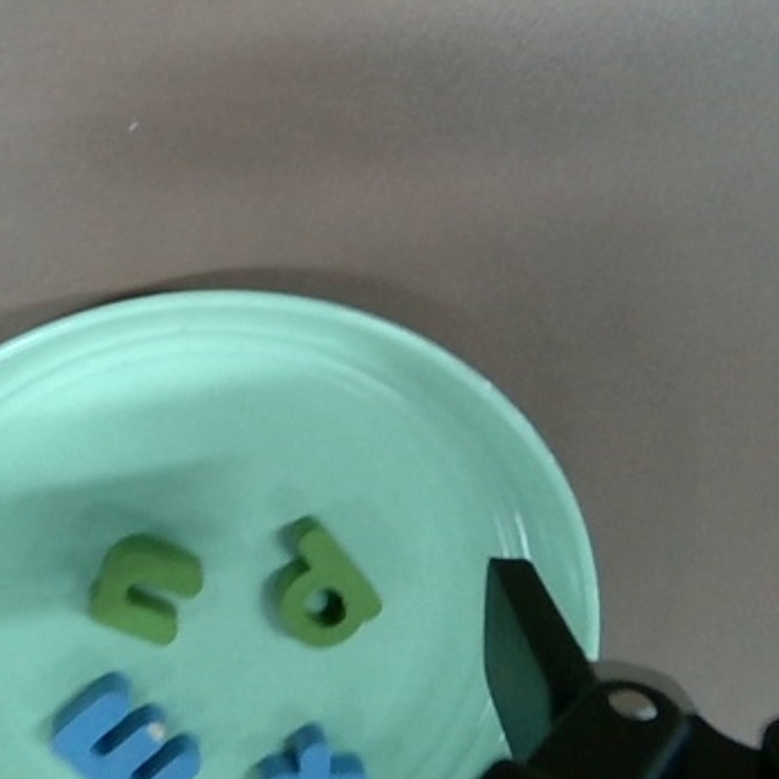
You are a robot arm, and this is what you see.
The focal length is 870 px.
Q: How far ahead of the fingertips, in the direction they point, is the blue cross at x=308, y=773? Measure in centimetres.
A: 6.5
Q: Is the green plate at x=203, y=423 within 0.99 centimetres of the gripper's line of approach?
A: nope
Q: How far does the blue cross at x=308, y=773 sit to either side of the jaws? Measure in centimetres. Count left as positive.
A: -1.7
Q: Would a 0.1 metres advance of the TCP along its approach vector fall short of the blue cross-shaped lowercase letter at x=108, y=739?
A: nope
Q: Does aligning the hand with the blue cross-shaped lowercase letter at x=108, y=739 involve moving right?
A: nope
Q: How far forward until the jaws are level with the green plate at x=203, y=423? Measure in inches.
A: 2.2
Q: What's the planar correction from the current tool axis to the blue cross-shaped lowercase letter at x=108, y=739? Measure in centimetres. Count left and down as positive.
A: 3.6, 6.6
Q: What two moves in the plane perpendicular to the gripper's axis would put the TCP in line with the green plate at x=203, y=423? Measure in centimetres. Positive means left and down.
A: 1.0, -2.1
